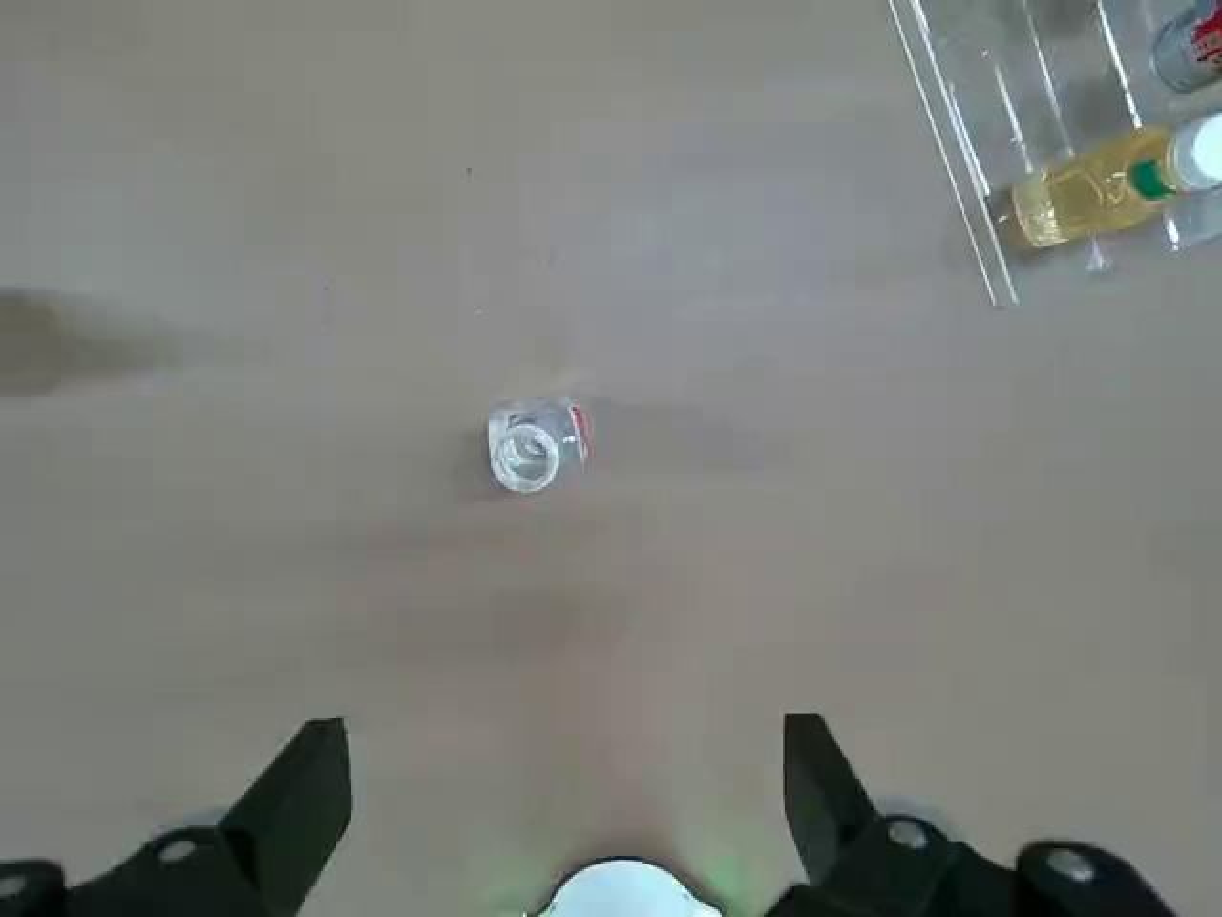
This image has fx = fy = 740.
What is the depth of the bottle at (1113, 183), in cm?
52.3
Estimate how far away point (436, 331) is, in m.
0.632
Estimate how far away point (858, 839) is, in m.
0.099
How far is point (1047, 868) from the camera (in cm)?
8.9
